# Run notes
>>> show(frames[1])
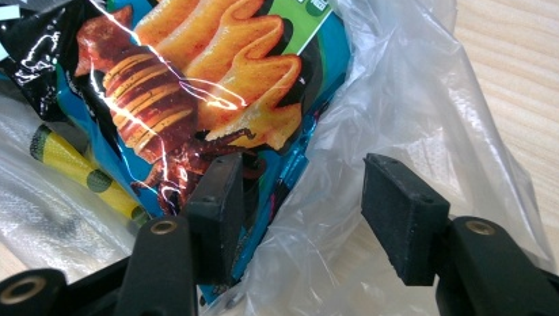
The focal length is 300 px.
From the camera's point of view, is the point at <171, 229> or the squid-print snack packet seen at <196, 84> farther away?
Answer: Looks like the squid-print snack packet seen at <196, 84>.
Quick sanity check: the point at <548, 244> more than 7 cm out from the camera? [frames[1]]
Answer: yep
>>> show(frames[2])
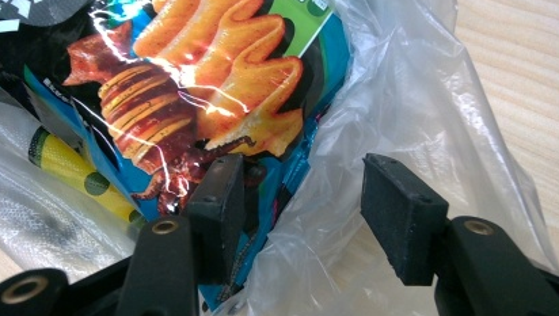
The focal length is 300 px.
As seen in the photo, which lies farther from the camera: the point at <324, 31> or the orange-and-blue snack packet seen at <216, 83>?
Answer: I think the point at <324, 31>.
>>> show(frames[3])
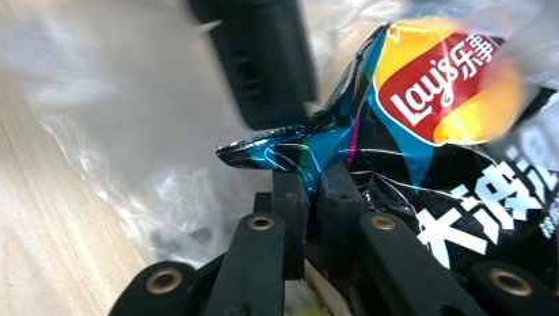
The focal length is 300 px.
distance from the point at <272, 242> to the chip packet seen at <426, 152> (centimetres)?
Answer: Around 5.8 cm, point to point.
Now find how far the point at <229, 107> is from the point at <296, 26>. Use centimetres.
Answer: Somewhere around 11.0 cm.
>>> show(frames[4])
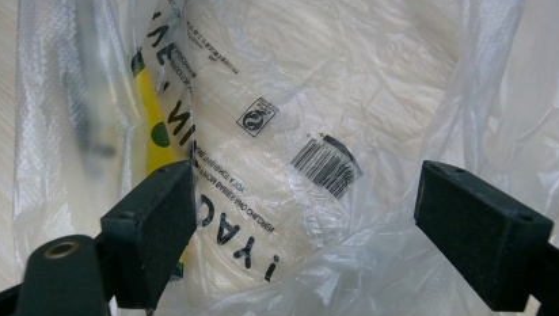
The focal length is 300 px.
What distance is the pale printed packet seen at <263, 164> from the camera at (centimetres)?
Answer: Close to 16.3 cm.
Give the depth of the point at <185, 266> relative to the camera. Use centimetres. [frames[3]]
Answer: Maybe 6.1 cm.
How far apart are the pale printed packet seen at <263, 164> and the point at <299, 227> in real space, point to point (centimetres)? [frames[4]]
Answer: Around 3.9 cm.
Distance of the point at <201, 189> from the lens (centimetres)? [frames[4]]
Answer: About 16.0 cm.
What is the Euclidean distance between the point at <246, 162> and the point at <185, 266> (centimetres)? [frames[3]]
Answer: Around 4.1 cm, point to point.
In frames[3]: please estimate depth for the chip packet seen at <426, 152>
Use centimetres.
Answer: Around 9.1 cm.
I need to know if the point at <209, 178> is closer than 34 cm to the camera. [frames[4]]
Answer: yep
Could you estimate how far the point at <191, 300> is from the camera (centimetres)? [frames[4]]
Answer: 14.4 cm or so.
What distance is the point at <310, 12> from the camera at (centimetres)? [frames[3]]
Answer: Approximately 23.2 cm.
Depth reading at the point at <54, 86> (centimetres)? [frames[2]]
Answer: I'd say 11.0 cm.
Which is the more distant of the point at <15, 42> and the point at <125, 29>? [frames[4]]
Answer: The point at <15, 42>.
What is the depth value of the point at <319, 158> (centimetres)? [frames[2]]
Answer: Close to 13.1 cm.
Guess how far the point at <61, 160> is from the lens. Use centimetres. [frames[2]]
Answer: That's 13.6 cm.
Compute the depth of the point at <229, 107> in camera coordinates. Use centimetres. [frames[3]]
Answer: 18.6 cm.
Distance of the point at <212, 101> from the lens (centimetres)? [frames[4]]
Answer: Close to 17.4 cm.
